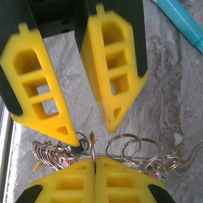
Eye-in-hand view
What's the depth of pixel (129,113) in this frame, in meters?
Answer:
0.321
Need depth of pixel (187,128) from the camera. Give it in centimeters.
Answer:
33.0
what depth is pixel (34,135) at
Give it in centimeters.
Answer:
28.3
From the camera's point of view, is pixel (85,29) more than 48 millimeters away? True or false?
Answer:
True
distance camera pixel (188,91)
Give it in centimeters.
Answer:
35.5
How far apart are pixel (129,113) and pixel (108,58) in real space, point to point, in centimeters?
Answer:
24.3
